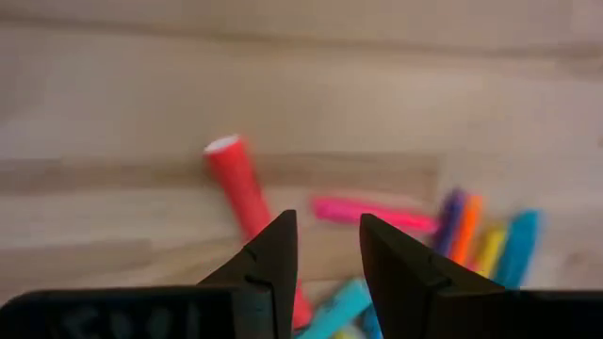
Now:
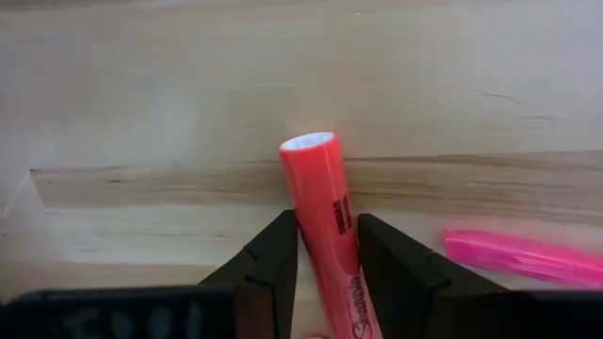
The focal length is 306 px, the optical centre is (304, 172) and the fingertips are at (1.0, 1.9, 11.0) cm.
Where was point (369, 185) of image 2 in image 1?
[265, 171]
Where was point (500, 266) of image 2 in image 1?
[345, 218]
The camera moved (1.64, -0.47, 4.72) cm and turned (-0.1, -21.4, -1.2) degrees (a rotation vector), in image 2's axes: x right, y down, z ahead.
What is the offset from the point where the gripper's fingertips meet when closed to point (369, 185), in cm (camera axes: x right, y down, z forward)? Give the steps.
Match in image 1: (265, 171)
Lens distortion: small
Without the rotation = (265, 171) rotated by (0.1, 21.4, 1.2) degrees = (381, 171)
Parallax in y = 171 - 185 = -14 px
Pixels from centre = 171 - 172 = -1 px
Depth = (focal length * move down - pixels from centre * move ahead) / parallax = (306 * (-0.47) - (-1) * 4.72) / (-14) = (-143.82 - (-4.72)) / (-14) = -139.1 / (-14) = 9.9 cm
Right of the camera = (x - centre x) * depth / focal length = (369 - 304) * 9.9 / 306 = 2.1 cm
Down from the camera = (y - centre y) * depth / focal length = (185 - 172) * 9.9 / 306 = 0.4 cm
From the fingertips = (right, down, depth) - fingertips = (2.1, 0.4, 9.9) - (1.0, 1.9, 11.0) = (1.1, -1.5, -1.1) cm
Is that point where the fingertips would close? maybe
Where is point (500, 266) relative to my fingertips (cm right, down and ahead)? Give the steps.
Match in image 1: (345, 218)
Lens distortion: small
Without the rotation = (345, 218) rotated by (0.1, 21.4, 1.2) degrees = (473, 226)
Parallax in y = 226 - 266 = -40 px
Pixels from centre = 226 - 172 = 54 px
Depth = (focal length * move down - pixels from centre * move ahead) / parallax = (306 * (-0.47) - 54 * 4.72) / (-40) = (-143.82 - 254.88) / (-40) = -398.7 / (-40) = 10.0 cm
Right of the camera = (x - centre x) * depth / focal length = (500 - 304) * 10.0 / 306 = 6.4 cm
Down from the camera = (y - centre y) * depth / focal length = (266 - 172) * 10.0 / 306 = 3.1 cm
From the fingertips = (right, down, depth) - fingertips = (6.4, 3.1, 10.0) - (1.0, 1.9, 11.0) = (5.4, 1.2, -1.0) cm
Is that point where the fingertips would close? no
